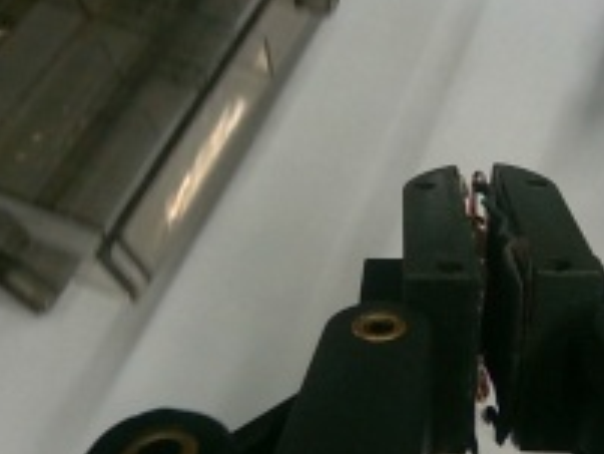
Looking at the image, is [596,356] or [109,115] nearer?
[596,356]

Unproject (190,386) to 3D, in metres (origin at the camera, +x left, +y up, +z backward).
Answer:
(0.037, -0.055, -0.239)

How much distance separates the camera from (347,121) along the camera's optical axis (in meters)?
0.280

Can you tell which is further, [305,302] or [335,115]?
[335,115]

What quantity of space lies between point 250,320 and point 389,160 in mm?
85

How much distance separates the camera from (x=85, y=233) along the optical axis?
155 mm

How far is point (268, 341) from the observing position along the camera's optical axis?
24.2cm

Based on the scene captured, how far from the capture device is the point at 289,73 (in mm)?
295

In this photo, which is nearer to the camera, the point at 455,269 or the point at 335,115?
the point at 455,269

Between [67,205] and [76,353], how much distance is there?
53 millimetres

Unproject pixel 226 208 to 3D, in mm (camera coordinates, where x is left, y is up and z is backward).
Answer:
(28, 7, -269)

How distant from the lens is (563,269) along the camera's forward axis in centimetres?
7.5

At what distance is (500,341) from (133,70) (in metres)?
0.219

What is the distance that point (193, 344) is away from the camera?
246 millimetres

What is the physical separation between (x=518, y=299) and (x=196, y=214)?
0.204 metres

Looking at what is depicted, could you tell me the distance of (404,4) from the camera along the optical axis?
30.5 centimetres

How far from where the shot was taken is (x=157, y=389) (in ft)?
0.789

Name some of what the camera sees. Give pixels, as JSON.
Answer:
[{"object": "box", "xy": [58, 34]}]
